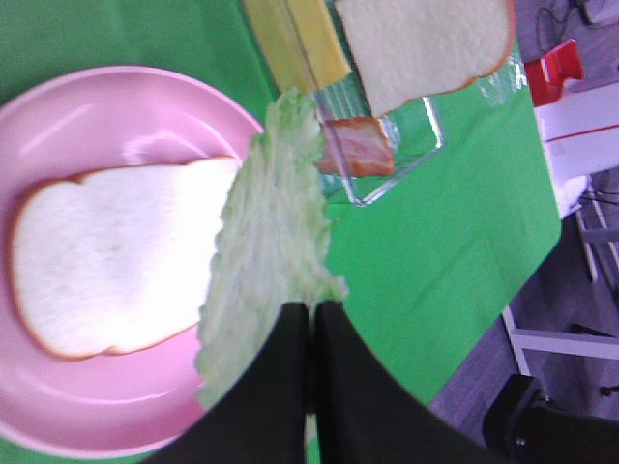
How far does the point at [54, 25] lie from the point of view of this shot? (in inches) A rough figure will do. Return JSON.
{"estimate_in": 11}

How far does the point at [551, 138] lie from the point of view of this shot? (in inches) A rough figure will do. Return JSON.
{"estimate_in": 71}

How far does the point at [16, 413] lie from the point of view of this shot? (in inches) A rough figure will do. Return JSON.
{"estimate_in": 9}

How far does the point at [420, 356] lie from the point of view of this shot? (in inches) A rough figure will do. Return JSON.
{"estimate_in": 18}

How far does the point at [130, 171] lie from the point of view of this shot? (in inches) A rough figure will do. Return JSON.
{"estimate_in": 10}

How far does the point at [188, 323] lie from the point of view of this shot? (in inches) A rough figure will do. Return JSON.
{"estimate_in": 11}

